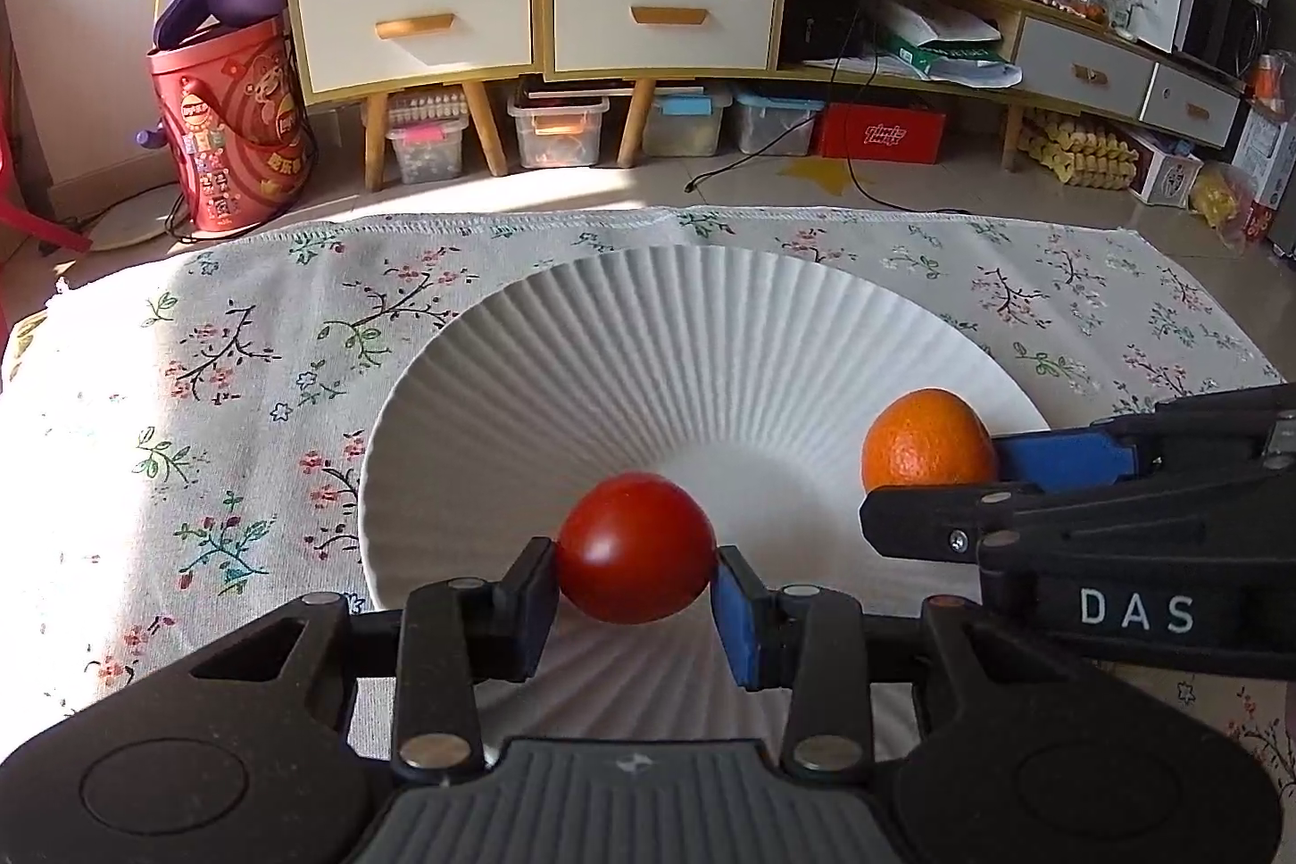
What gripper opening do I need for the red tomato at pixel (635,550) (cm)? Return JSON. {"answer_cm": 3.4}
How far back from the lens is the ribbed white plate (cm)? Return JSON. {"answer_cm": 23.7}
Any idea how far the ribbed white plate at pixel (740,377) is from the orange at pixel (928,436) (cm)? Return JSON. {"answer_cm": 9.0}
